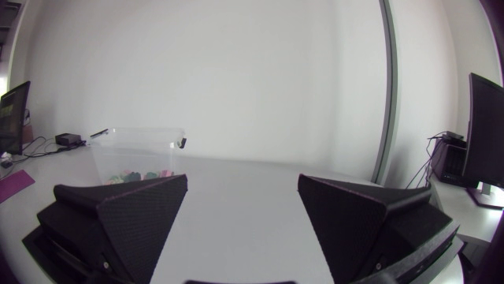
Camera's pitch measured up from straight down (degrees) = 76
